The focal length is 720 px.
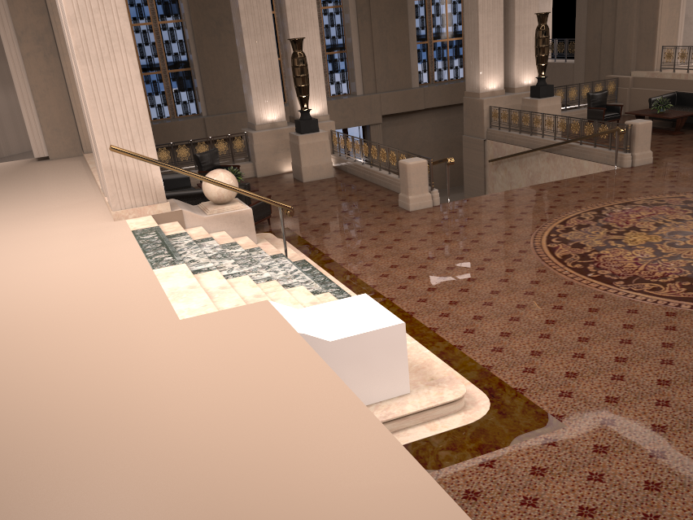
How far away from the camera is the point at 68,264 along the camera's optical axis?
7.86 metres

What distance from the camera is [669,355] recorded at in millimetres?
6581

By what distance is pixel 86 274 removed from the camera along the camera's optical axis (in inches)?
294

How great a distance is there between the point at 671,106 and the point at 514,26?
4.33 meters

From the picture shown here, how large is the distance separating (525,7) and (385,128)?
7.84 m

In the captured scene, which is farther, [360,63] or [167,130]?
[360,63]

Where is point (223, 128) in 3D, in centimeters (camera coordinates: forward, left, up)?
(2265, 374, 394)

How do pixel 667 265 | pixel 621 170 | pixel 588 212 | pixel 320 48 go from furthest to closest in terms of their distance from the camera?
pixel 320 48, pixel 621 170, pixel 588 212, pixel 667 265

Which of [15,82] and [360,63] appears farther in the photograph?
[360,63]

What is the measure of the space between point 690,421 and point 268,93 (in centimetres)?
1281

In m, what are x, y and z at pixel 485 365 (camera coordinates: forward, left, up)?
(6.75, -1.33, -1.01)

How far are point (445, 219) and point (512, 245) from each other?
1.84 meters

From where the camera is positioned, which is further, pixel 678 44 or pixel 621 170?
pixel 678 44

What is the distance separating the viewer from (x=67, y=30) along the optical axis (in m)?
9.32

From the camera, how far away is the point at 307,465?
12.4ft

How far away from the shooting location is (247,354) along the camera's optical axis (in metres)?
5.21

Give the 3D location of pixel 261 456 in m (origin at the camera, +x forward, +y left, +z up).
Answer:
(3.90, 0.47, -1.09)

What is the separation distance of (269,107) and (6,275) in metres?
9.70

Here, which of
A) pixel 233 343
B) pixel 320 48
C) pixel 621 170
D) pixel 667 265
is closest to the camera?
pixel 233 343

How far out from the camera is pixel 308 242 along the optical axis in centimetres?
1124

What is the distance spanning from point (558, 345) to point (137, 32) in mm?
18652

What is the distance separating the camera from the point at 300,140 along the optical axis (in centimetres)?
1532

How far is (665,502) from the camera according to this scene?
4595 mm
